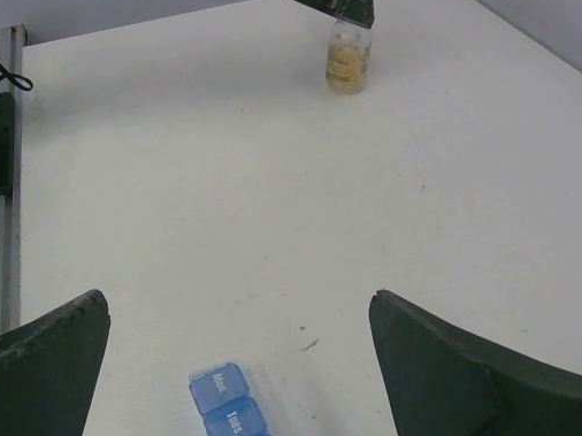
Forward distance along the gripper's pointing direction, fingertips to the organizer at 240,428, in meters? 0.016
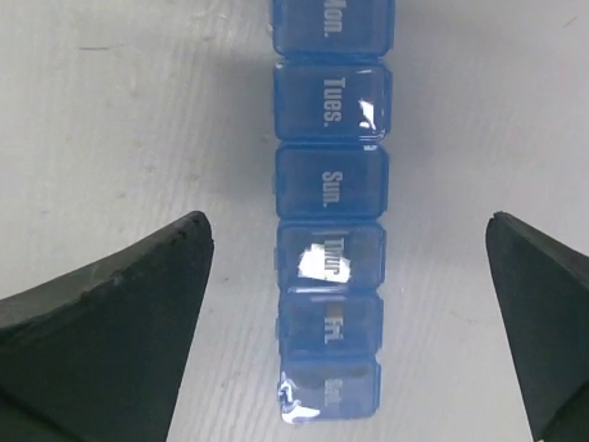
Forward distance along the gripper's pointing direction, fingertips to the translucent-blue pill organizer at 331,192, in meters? 0.024
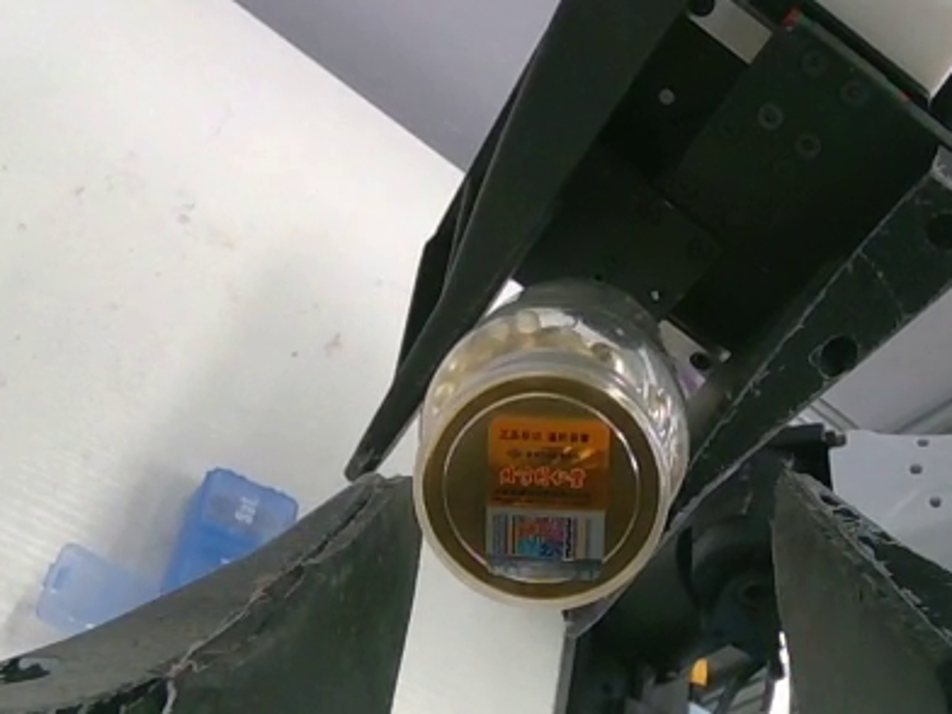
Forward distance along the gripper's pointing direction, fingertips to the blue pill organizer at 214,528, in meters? 0.105
